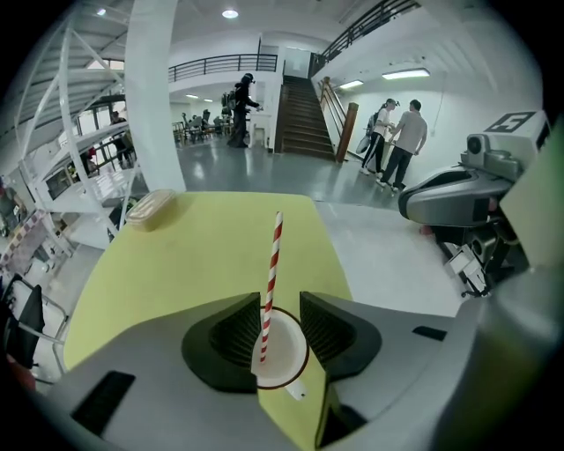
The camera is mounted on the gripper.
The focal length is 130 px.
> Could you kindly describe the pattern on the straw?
It has red and white stripes winding around it.
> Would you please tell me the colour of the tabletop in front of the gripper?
Yellow-green.
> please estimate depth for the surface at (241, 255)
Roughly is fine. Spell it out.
twenty-eight centimetres
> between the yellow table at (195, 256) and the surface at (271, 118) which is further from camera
the surface at (271, 118)
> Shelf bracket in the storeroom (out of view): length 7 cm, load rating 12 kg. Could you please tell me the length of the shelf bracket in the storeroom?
7 cm.
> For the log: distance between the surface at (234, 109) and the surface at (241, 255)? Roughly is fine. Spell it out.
three hundred ten centimetres
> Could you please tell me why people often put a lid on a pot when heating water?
A lid keeps heat in, so the water boils sooner and uses less energy.
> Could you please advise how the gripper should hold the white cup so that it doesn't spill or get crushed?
Gently, and keep it upright.
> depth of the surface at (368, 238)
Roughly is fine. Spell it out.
one hundred ten centimetres
